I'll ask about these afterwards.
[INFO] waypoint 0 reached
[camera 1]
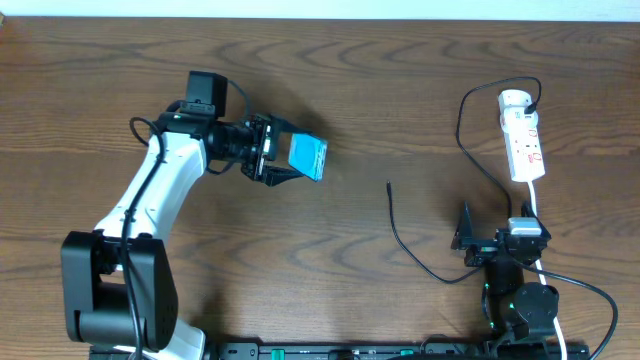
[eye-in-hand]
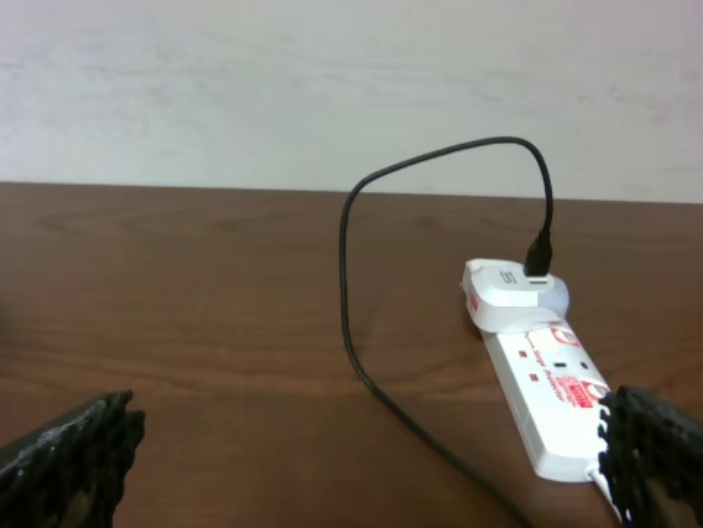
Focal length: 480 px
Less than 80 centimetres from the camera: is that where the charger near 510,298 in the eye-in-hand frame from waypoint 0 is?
Yes
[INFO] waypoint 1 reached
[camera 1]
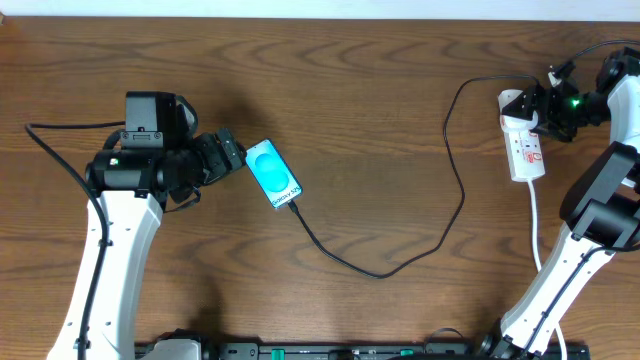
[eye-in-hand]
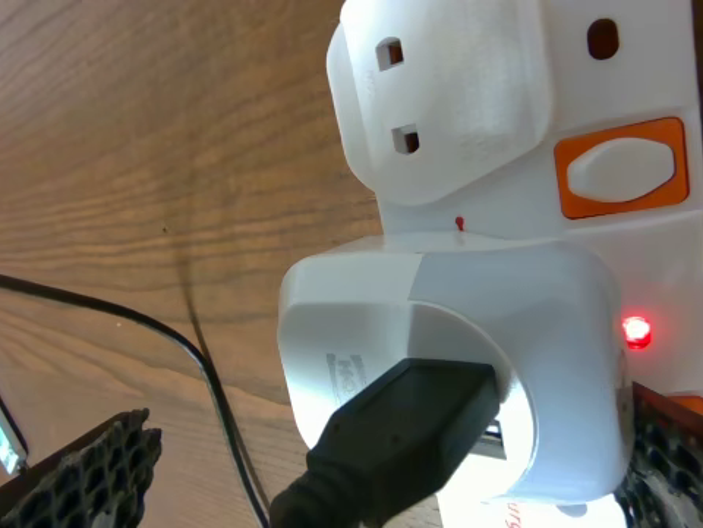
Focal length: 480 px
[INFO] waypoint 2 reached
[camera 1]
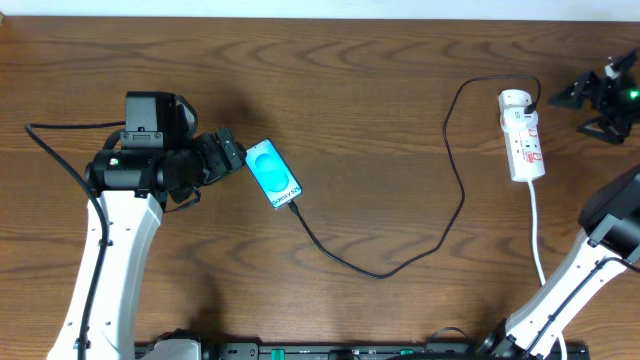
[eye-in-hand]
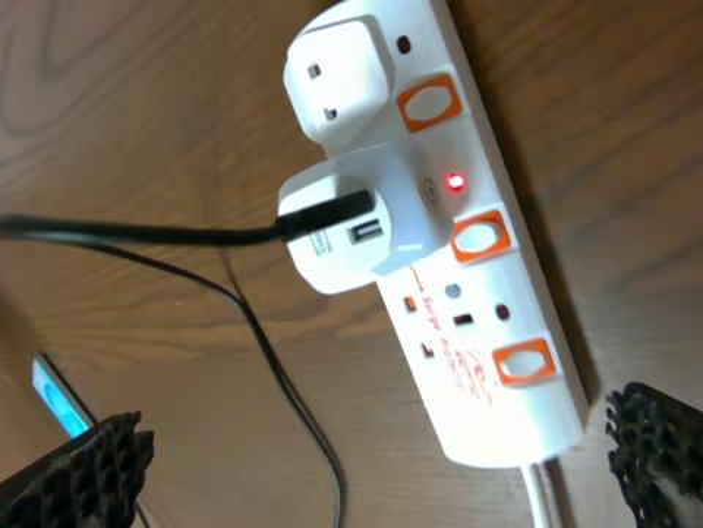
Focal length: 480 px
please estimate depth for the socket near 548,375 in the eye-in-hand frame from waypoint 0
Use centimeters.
29.9 centimetres
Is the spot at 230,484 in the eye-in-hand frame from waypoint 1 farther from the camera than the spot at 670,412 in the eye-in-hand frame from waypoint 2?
Yes
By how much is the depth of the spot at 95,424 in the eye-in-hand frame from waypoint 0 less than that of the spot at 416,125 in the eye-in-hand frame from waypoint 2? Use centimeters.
10.4 centimetres
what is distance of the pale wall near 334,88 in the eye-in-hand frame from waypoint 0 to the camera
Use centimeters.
55.5 centimetres
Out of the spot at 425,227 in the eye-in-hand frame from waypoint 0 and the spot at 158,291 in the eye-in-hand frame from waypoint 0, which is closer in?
The spot at 158,291 in the eye-in-hand frame from waypoint 0
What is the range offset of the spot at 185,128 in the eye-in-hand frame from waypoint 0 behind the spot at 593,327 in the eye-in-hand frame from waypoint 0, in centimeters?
18.3 centimetres
